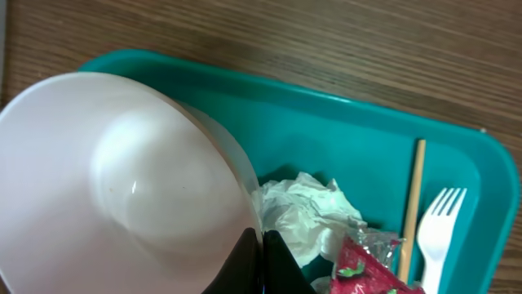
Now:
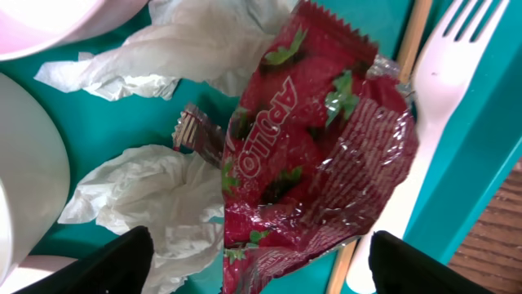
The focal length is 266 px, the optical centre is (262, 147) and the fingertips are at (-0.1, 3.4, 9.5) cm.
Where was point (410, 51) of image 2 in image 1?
[414, 223]
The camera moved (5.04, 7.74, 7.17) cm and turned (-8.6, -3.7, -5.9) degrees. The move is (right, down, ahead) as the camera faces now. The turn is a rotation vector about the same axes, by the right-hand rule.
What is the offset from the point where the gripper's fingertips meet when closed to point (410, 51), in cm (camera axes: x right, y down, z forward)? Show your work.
Match in image 1: (414, 223)
Lens distortion: small
Corrected for the turn = (414, 223) rotated by (8.6, 3.7, 5.9) degrees = (425, 199)
Shift in y = 199 - 51 = 148 px
Pixels from centre = 199 - 147 = 52 px
Depth = (focal length * move down - pixels from centre * move ahead) / shift = (266 * 7.74 - 52 * 7.17) / 148 = (2058.84 - 372.84) / 148 = 1686 / 148 = 11.4 cm
Right of the camera = (x - centre x) * depth / focal length = (410 - 262) * 11.4 / 266 = 6.3 cm
Down from the camera = (y - centre y) * depth / focal length = (51 - 147) * 11.4 / 266 = -4.1 cm
From the fingertips = (right, down, depth) - fingertips = (6.3, -4.1, 11.4) - (-0.1, 3.4, 9.5) = (6.4, -7.5, 1.9) cm
Between the fingers? no
